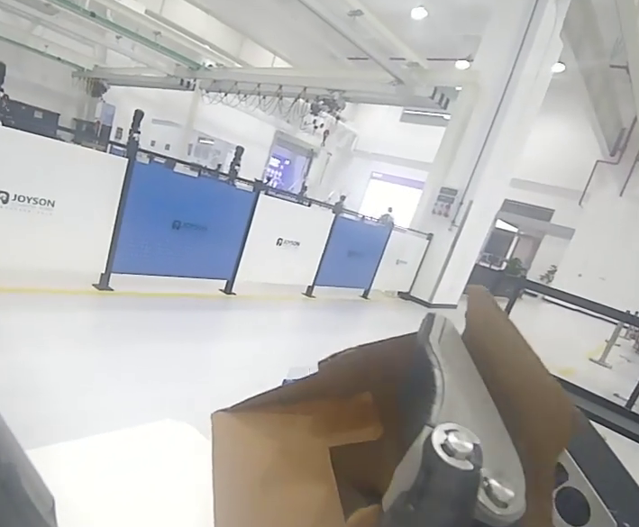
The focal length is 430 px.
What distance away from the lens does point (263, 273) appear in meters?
4.716

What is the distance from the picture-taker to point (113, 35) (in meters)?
6.185

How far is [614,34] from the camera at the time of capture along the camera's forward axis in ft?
22.979

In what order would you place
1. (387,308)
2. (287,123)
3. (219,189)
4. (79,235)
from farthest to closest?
(287,123) → (387,308) → (219,189) → (79,235)

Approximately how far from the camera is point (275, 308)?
4467 millimetres

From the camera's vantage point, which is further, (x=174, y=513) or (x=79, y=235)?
(x=79, y=235)

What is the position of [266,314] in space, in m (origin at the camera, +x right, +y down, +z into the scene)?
(-0.496, 0.488, 4.128)

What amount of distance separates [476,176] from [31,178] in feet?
17.608

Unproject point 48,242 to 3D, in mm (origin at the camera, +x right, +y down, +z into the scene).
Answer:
(-1988, -176, 2860)

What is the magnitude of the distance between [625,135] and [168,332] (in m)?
8.193

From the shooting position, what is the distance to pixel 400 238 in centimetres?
636.9

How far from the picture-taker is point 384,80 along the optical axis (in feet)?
22.895

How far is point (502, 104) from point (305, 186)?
9.152 ft

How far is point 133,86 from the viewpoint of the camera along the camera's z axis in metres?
6.421

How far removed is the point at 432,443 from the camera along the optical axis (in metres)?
0.090

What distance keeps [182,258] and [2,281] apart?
1559mm

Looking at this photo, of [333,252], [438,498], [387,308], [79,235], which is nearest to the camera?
[438,498]

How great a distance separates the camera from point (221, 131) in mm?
6730

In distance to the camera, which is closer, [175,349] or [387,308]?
[175,349]

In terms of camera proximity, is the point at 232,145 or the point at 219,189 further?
the point at 232,145

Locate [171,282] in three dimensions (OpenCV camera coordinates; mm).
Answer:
(-1357, 167, 3871)

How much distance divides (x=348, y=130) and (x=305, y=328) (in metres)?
4.451

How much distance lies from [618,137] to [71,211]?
8547 millimetres
